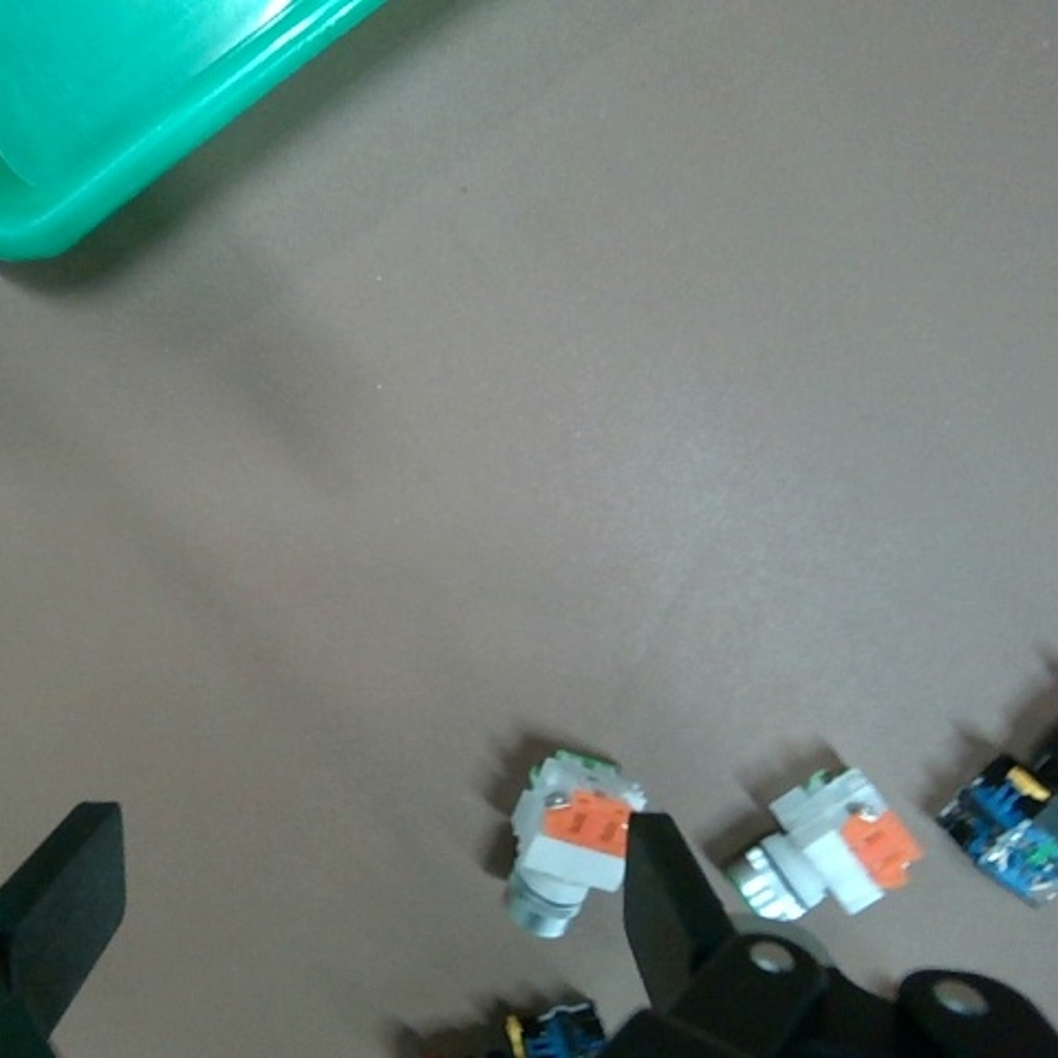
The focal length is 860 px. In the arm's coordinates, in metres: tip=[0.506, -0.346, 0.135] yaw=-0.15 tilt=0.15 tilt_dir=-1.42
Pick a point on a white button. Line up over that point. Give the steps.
White button: pixel (576, 834)
Spot straight below the gripper: (382, 622)
Offset right in the image ≈ 0.065 m
Offset up in the image ≈ -0.070 m
Image right, in the arm's axes = (cos(yaw), sin(yaw)) = (cos(-0.15), sin(-0.15)) = (0.989, -0.149)
Image up, in the arm's axes = (-sin(yaw), cos(yaw)) = (0.149, 0.989)
Move = offset right × image right + offset up × image up = 0.065 × (0.989, -0.149) + (-0.070) × (0.149, 0.989) = (0.054, -0.079) m
Target = tip + move = (0.506, -0.346) + (0.054, -0.079) = (0.560, -0.425) m
Length of the move = √(0.054² + (-0.079)²) = 0.096 m
Lined up before moving (within 0.02 m)? 0.096 ≥ 0.02, so no
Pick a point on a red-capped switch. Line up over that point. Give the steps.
Red-capped switch: pixel (1041, 781)
Spot straight below the gripper: (382, 622)
Offset right in the image ≈ 0.237 m
Offset up in the image ≈ -0.063 m
Image right, in the arm's axes = (cos(yaw), sin(yaw)) = (cos(-0.15), sin(-0.15)) = (0.989, -0.149)
Image up, in the arm's axes = (-sin(yaw), cos(yaw)) = (0.149, 0.989)
Move = offset right × image right + offset up × image up = 0.237 × (0.989, -0.149) + (-0.063) × (0.149, 0.989) = (0.225, -0.098) m
Target = tip + move = (0.506, -0.346) + (0.225, -0.098) = (0.731, -0.444) m
Length of the move = √(0.225² + (-0.098)²) = 0.245 m
Lined up before moving (within 0.02 m)? 0.245 ≥ 0.02, so no
